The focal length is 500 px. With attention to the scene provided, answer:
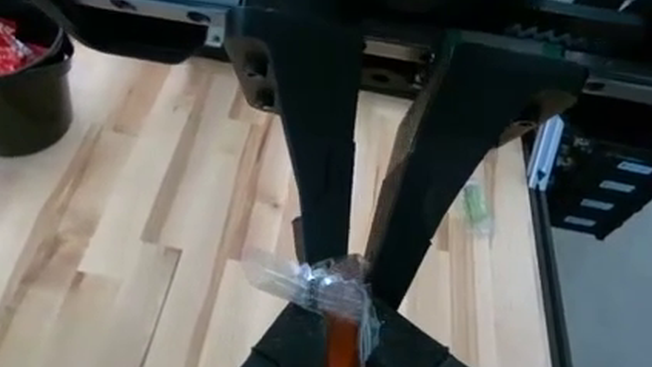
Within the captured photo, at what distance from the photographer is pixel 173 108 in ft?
1.919

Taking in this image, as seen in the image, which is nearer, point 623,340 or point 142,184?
point 142,184

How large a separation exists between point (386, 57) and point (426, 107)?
0.024 metres

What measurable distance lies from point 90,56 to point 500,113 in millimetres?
619

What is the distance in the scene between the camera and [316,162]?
11.5 centimetres

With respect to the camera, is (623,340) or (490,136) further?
(623,340)

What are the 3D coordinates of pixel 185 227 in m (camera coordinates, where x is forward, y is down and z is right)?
(0.489, 0.044, -0.140)

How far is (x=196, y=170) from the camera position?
1.755ft

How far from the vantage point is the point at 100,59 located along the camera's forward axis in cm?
61.2

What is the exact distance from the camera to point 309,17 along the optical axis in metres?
0.107

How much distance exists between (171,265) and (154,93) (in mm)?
235

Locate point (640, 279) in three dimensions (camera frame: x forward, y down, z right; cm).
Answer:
(163.1, 30.9, 99.8)

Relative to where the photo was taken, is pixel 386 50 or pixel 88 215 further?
pixel 88 215

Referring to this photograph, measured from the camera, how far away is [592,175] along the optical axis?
2.345 ft

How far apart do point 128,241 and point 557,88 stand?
0.440 m

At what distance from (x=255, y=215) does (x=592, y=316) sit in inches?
53.84

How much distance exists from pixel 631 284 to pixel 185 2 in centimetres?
182.4

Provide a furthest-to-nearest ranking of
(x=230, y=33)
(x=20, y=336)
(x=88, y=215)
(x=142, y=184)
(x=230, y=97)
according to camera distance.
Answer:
(x=230, y=97)
(x=142, y=184)
(x=88, y=215)
(x=20, y=336)
(x=230, y=33)

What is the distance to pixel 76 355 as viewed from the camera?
0.394 meters

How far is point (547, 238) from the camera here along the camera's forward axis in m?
0.560

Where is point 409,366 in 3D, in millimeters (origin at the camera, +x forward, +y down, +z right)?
(70, 26, 12)

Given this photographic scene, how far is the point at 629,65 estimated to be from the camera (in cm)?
12.4

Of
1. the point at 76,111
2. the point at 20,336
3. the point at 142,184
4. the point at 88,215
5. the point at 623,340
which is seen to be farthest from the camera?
the point at 623,340
